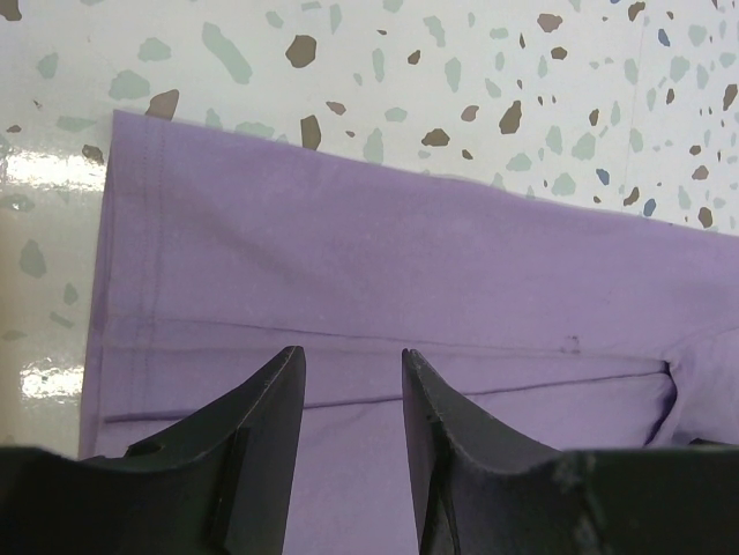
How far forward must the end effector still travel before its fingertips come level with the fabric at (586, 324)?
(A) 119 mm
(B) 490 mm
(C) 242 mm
(A) 119 mm
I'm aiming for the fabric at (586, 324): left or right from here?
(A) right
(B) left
(A) right
